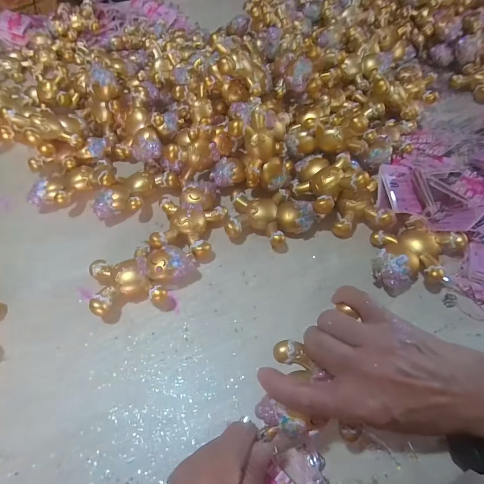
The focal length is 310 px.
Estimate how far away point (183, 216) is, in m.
0.378
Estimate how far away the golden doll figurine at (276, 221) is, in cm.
39.7
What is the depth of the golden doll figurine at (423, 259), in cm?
35.2
